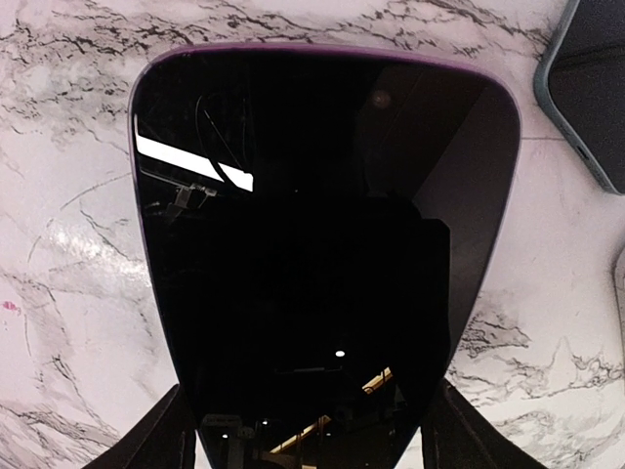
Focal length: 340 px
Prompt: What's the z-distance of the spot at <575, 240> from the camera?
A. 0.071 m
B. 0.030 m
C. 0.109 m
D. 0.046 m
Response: C.

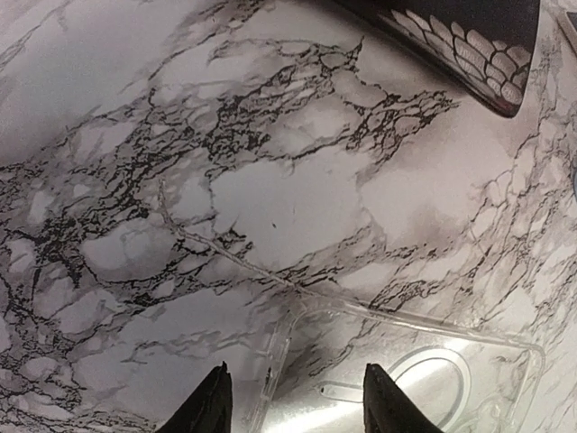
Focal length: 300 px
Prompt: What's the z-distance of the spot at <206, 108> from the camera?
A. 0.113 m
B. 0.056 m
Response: A.

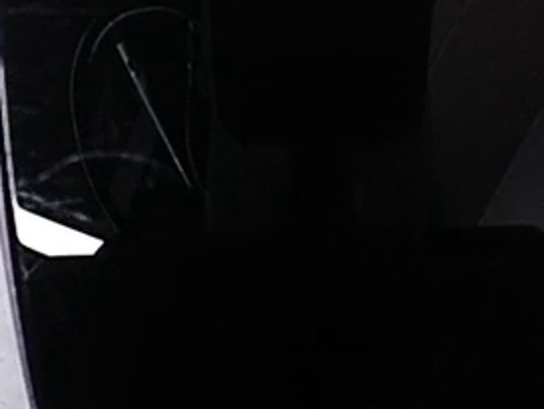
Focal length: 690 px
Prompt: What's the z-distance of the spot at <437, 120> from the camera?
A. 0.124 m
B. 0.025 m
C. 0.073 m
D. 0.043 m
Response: C.

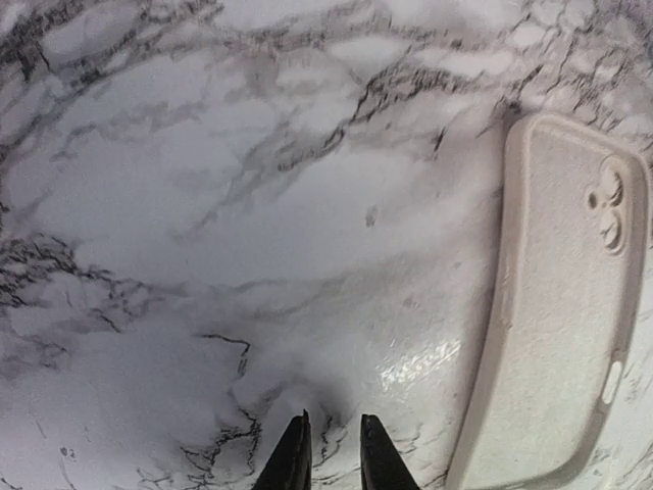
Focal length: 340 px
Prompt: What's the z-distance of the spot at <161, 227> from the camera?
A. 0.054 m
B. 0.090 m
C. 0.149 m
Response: B.

